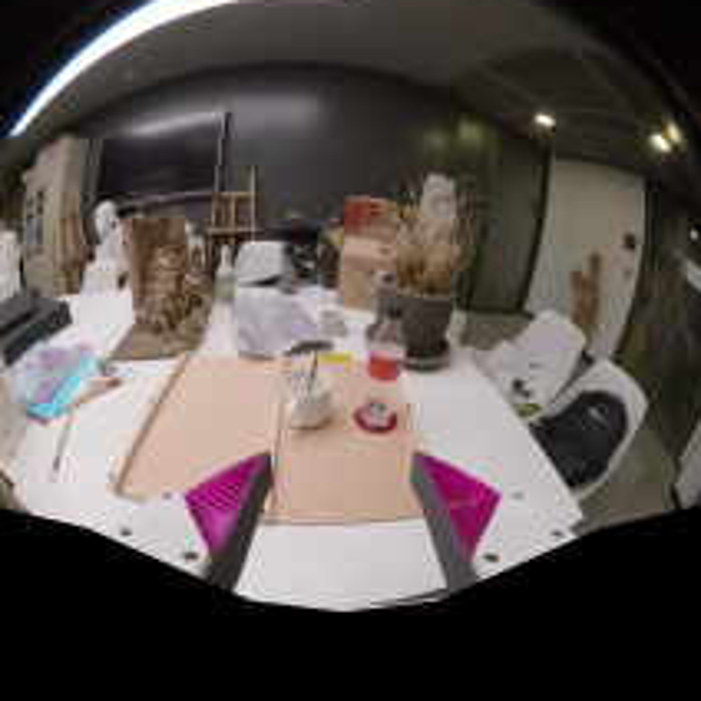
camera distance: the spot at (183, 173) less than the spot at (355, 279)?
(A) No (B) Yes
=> (A)
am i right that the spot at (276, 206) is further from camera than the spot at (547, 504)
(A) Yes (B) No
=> (A)
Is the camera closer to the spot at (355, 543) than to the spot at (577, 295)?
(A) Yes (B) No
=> (A)
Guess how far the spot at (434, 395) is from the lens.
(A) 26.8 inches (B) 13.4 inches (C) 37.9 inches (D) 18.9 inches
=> (A)
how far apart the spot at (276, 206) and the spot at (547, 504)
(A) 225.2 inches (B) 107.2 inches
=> (B)
